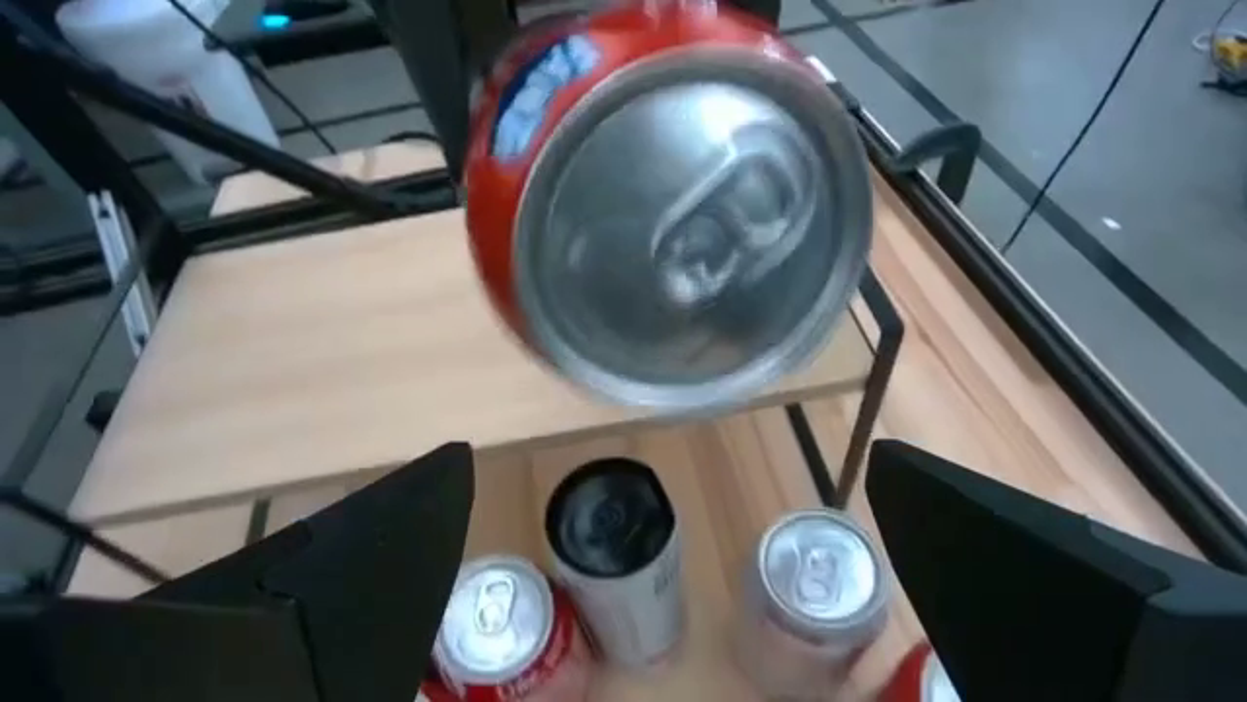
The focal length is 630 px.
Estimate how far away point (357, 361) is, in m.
0.35
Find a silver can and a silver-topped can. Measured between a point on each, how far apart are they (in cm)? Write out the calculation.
Silver can: at (612, 533), depth ≈ 26.0 cm
Silver-topped can: at (513, 654), depth ≈ 26.2 cm
Difference in the image plane ≈ 6.6 cm
Depth difference = 26.2 − 26.0 = 0.2 cm
Distance = √(difference in the image plane² + depth difference²) = √(6.6² + 0.2²) = 6.6 cm
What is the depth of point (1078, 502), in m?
0.40
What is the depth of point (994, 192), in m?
1.88
